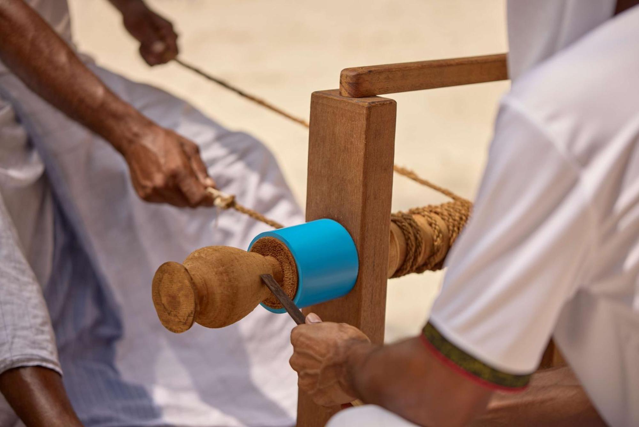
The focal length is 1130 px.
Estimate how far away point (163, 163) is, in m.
1.616
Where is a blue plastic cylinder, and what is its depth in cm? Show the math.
Location: (319, 260)
Opposite edges: (302, 224), (335, 297)
Size in the image = sqrt((335 - 302)**2 + (297 - 224)**2) = 80 px
Real size ~ 9.0 cm
Distance = focal length * real size / size in the image = 1130 * 9.0 / 80 = 127.1 cm
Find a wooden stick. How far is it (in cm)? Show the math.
Location: (421, 75)
Opposite edges: (339, 84), (505, 66)
Size in the image = sqrt((505 - 339)**2 + (84 - 66)**2) = 167 px
Real size ~ 20.4 cm
Distance = focal length * real size / size in the image = 1130 * 20.4 / 167 = 138.0 cm
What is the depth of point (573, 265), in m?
0.995
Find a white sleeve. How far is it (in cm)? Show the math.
Location: (516, 252)
Opposite edges: (488, 380), (542, 132)
Size in the image = sqrt((542 - 488)**2 + (380 - 132)**2) = 254 px
Real size ~ 22.3 cm
Distance = focal length * real size / size in the image = 1130 * 22.3 / 254 = 99.2 cm
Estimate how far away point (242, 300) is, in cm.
120.6
